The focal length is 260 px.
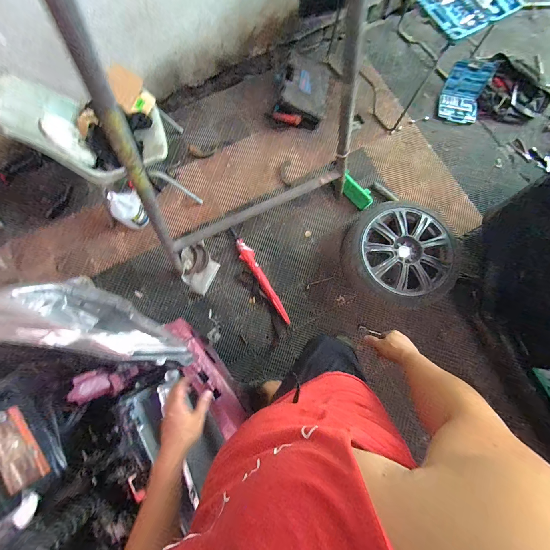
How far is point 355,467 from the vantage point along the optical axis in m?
0.20

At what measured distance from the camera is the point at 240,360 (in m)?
1.45

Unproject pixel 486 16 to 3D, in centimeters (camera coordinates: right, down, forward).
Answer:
(89.9, -109.6, 111.5)

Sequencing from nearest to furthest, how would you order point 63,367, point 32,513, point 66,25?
point 66,25
point 32,513
point 63,367

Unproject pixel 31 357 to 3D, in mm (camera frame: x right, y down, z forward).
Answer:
(-730, 246, 787)

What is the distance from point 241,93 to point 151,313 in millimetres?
1778

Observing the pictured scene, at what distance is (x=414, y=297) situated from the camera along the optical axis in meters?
1.35

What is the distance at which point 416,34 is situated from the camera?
187.9 cm

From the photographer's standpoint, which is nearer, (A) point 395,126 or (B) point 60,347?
(B) point 60,347

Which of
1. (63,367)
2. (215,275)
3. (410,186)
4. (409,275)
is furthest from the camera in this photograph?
(410,186)

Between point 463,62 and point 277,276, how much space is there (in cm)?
190.2

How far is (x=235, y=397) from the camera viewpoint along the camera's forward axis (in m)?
0.94

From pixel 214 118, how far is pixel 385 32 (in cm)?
139.4

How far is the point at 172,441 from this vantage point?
506 mm

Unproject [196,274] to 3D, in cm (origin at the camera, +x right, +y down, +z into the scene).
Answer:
(-46.0, -0.6, 153.8)

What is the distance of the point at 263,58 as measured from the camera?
1.95 meters

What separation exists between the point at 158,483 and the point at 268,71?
2.51 metres

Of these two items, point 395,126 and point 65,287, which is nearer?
point 65,287

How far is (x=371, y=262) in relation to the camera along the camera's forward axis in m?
1.38

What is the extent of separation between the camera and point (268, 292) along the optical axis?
4.855 feet

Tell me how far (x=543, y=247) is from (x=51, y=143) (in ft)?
7.29

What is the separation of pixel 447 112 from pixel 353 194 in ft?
3.22
